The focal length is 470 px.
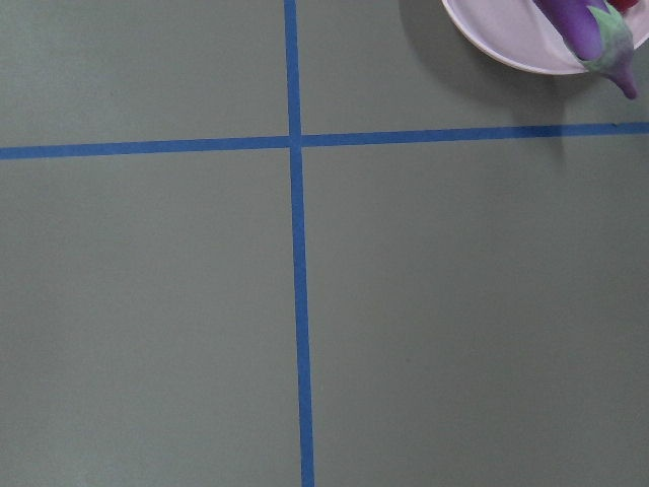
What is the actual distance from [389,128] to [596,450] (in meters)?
0.310

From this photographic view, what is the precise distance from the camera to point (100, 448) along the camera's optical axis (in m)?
0.376

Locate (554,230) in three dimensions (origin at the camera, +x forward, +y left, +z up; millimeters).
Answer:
(387, -189, 12)

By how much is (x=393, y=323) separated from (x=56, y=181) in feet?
0.989

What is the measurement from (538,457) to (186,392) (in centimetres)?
28.8

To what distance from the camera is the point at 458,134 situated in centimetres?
39.1

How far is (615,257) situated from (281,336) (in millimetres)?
281

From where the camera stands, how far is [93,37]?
0.396 meters

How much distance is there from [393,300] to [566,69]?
0.225m

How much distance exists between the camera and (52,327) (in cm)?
38.1

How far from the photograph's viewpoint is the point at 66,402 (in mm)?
378

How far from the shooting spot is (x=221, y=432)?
14.85 inches

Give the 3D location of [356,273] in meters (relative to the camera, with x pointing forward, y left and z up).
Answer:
(0.385, -0.026, -0.023)

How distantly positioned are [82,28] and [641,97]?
474 millimetres

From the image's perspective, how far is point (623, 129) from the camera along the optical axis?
1.286ft

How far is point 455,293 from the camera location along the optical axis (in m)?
0.384

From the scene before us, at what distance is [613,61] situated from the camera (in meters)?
0.336

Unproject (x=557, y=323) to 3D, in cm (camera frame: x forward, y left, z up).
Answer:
(38.2, -18.9, -6.3)
